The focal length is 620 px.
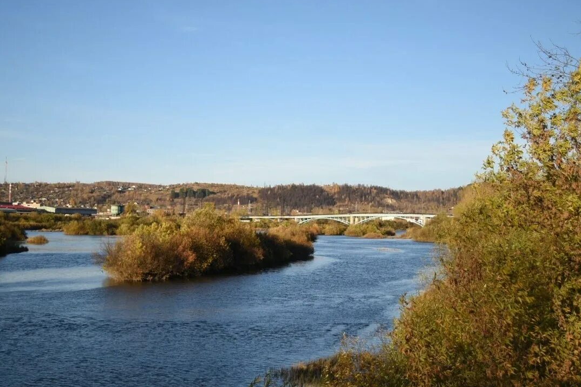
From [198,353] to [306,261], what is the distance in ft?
118

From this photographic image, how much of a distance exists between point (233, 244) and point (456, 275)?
114 ft

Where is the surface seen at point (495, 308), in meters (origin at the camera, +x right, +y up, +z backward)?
(2.83, -1.60, -8.60)

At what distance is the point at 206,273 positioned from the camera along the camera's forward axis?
128ft

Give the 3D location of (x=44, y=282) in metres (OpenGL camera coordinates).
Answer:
(-12.64, -4.59, -31.68)

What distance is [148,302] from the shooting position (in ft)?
87.8

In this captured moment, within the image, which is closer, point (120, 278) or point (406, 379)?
point (406, 379)

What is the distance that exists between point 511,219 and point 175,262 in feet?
94.0

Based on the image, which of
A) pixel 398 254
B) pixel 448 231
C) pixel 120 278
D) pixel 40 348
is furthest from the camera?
pixel 398 254

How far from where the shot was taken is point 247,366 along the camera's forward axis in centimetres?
1609

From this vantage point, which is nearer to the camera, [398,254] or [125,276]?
[125,276]

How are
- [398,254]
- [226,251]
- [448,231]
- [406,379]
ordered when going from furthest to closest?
[398,254] → [226,251] → [448,231] → [406,379]

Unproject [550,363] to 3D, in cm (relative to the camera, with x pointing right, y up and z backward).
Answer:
(344, -225, -821)

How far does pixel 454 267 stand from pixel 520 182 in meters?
2.22

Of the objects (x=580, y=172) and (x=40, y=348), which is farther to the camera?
(x=40, y=348)

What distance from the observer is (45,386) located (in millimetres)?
14029

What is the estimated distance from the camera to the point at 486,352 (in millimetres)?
8705

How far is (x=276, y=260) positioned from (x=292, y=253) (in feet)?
16.5

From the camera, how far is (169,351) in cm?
1762

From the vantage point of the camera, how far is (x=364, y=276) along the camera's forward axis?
4005cm

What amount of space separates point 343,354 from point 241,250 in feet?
112

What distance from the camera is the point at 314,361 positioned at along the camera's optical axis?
50.8ft

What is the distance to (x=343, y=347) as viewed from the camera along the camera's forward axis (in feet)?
50.9
